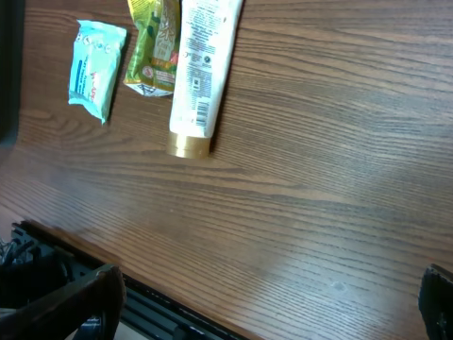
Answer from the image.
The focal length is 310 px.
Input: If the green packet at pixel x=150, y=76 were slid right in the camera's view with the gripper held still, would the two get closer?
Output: Yes
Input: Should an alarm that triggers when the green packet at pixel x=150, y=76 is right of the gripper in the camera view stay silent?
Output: Yes
